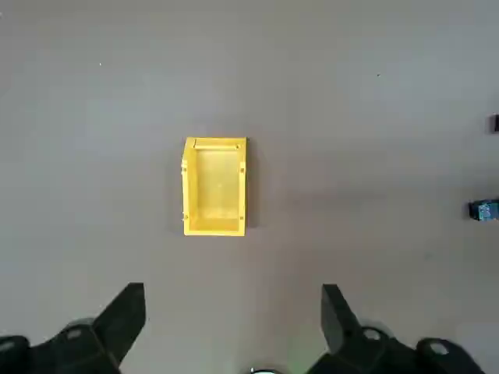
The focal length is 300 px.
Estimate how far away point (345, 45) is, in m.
0.569
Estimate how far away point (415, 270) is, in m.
0.657
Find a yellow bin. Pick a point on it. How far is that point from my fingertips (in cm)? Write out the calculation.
Where the fingertips would meet: pixel (234, 289), depth ≈ 15.6 cm
Yellow bin: pixel (214, 161), depth ≈ 61.1 cm
Forward = object depth - fingertip depth = 61.1 - 15.6 = 45.5 cm
Right of the fingertips ≈ -6.6 cm
Down from the fingertips ≈ -11.0 cm
Total distance = √(forward² + right² + down²) = √(45.5² + (-6.6)² + (-11.0)²) = 47.3 cm
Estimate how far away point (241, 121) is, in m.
0.600
